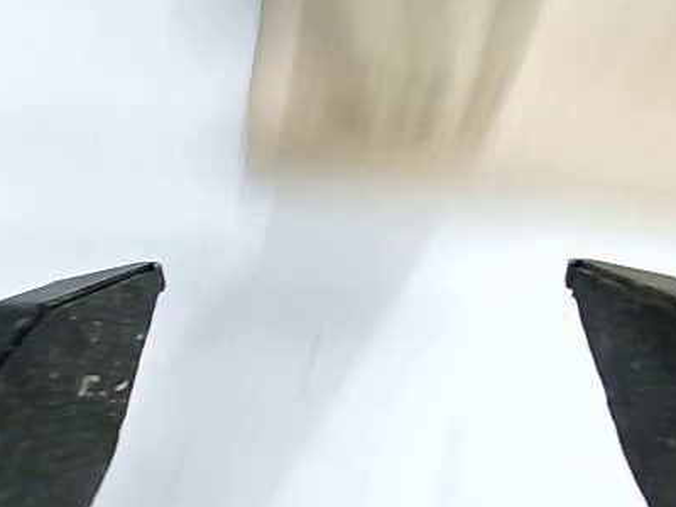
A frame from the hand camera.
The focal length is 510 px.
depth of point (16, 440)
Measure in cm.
In this image, the depth of point (16, 440) is roughly 6.4 cm.

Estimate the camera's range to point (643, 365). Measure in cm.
Seen from the camera, point (643, 365) lies at a depth of 7.2 cm.

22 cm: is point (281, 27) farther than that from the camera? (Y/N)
N

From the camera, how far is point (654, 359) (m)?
The estimated depth of point (654, 359) from the camera is 0.069 m.

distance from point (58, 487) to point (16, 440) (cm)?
A straight line from point (58, 487) to point (16, 440) would be 1.1 cm long.

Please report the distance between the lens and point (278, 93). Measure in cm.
The distance from the camera to point (278, 93) is 16.6 cm.

